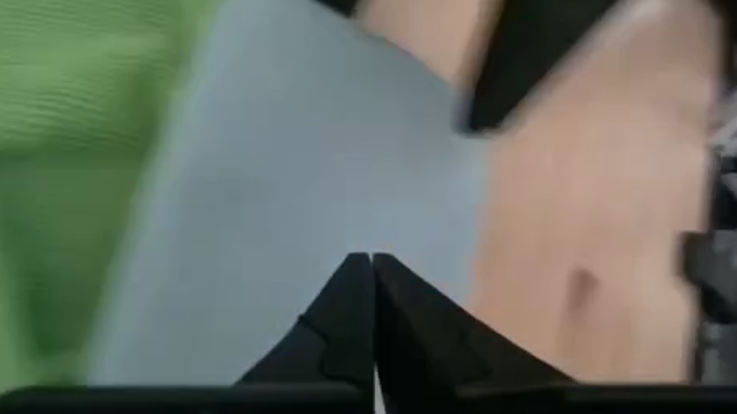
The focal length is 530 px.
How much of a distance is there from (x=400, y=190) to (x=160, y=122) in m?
0.09

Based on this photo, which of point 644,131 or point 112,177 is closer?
point 112,177

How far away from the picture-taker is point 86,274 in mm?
126

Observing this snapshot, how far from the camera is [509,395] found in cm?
4.7

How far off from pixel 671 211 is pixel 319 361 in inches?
11.22

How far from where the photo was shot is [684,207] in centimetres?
30.1

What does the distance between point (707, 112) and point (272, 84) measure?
29.5cm

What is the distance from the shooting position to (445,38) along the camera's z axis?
0.22 m

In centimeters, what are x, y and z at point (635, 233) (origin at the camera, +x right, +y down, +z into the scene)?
(13.2, 1.3, 27.1)

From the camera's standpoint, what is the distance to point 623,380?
0.804 ft

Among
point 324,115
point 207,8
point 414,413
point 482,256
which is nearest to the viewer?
point 414,413

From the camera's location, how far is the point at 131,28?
0.448 ft

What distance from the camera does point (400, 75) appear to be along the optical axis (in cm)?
19.9

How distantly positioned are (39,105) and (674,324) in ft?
0.96

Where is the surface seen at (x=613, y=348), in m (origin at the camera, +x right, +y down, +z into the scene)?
(0.109, 0.063, 0.246)

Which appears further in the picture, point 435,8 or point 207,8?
point 435,8

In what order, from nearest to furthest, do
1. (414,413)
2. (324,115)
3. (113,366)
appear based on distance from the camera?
1. (414,413)
2. (113,366)
3. (324,115)

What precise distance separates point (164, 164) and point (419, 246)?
0.09 meters

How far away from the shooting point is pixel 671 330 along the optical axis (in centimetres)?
27.4

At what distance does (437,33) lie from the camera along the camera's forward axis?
0.704 feet

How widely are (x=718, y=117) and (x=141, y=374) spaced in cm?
36.1

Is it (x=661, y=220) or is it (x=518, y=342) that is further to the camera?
(x=661, y=220)

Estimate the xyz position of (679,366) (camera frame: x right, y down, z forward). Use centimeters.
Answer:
(15.2, 7.8, 27.3)
